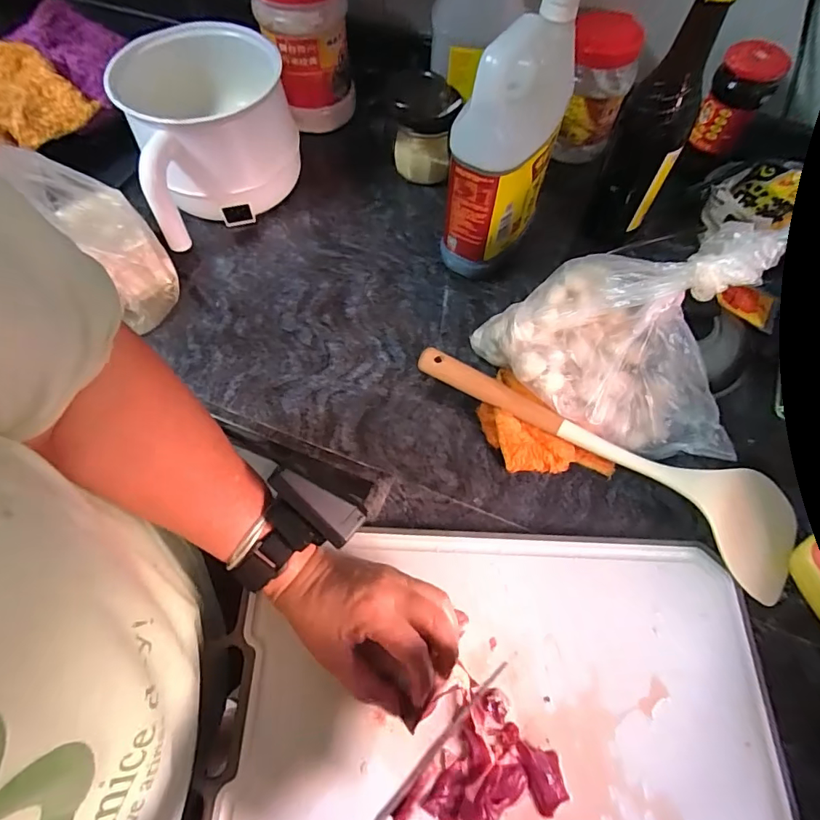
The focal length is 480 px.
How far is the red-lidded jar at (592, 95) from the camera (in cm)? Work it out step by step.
Endpoints: (613, 10), (586, 162)
True span ≈ 18.1 cm
Apparent span = √((613 − 586)² + (162 − 10)²) = 154 px
Distance from the camera = focal length × true span / apparent span = 480 × 18.1 / 154 = 56.4 cm
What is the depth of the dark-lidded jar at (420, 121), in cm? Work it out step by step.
Endpoints: (424, 71), (424, 185)
True span ≈ 13.9 cm
Apparent span = 185 − 71 = 114 px
Distance from the camera = focal length × true span / apparent span = 480 × 13.9 / 114 = 58.5 cm
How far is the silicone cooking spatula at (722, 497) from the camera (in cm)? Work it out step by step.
Endpoints: (426, 347), (783, 591)
True span ≈ 37.8 cm
Apparent span = √((783 − 426)² + (591 − 347)²) = 432 px
Distance from the camera = focal length × true span / apparent span = 480 × 37.8 / 432 = 42.0 cm
